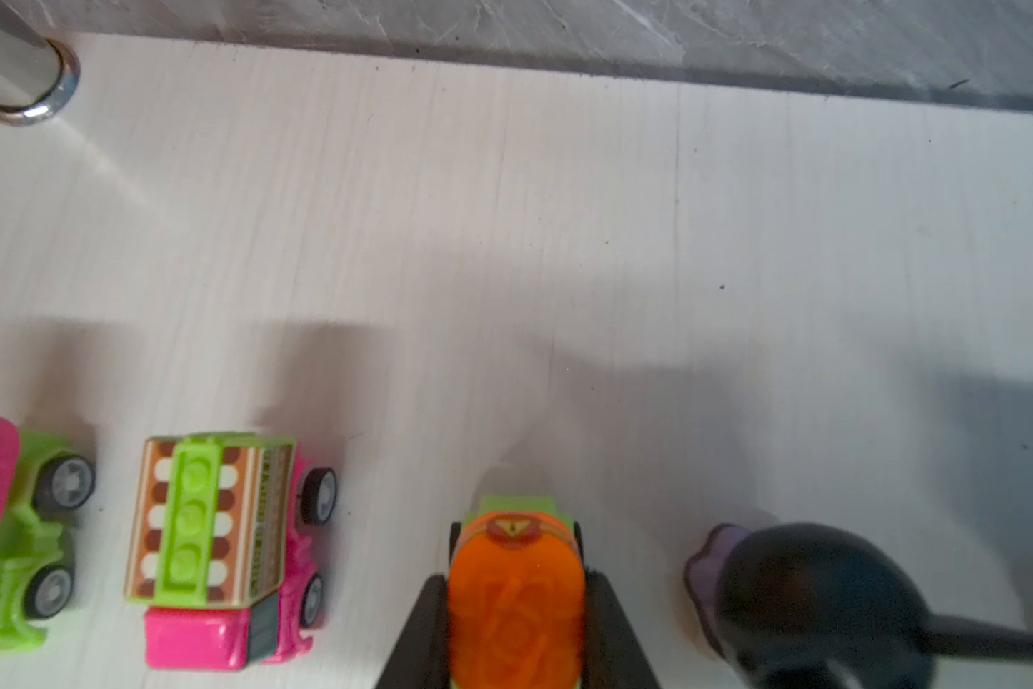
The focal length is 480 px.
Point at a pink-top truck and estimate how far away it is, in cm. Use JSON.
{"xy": [225, 575], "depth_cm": 9.1}
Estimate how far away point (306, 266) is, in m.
0.142
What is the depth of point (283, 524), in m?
0.103
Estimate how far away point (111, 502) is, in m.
0.126
